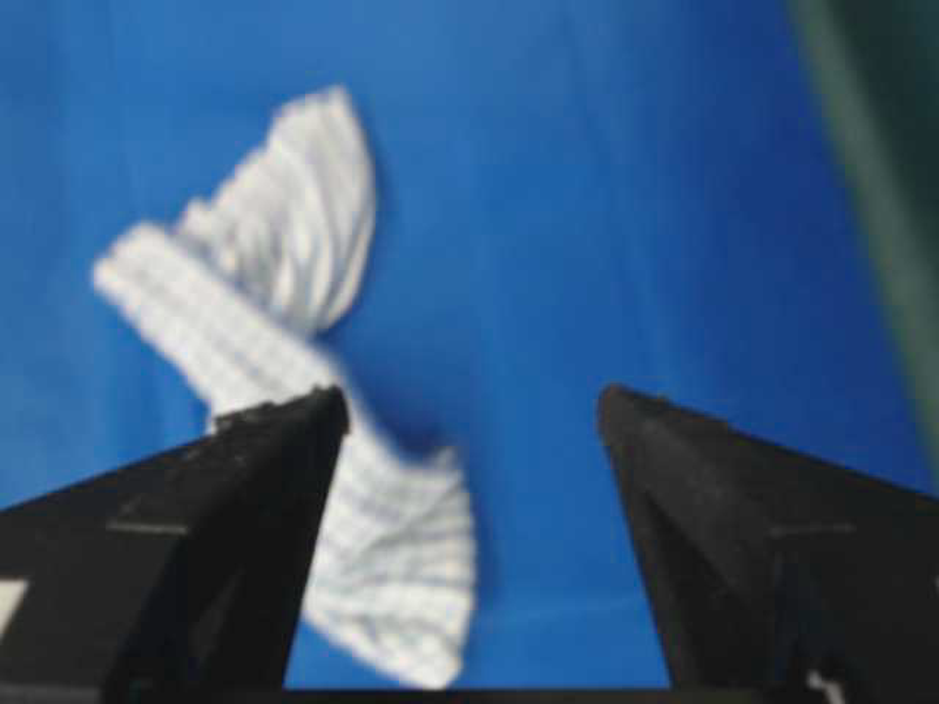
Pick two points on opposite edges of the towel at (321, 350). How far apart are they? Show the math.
Physical span ≈ 25.6 cm
Endpoints: (219, 188), (473, 590)
Span in the image = √((473 - 219)² + (590 - 188)²) = 476 px
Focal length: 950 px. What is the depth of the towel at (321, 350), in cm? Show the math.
Depth = focal length × physical span / span in the image = 950 × 25.6 / 476 = 51.1 cm
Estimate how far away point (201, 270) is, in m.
0.500
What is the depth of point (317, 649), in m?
0.470
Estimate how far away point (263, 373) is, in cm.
49.3
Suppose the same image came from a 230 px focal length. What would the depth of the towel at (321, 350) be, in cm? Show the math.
Depth = focal length × physical span / span in the image = 230 × 25.6 / 476 = 12.4 cm
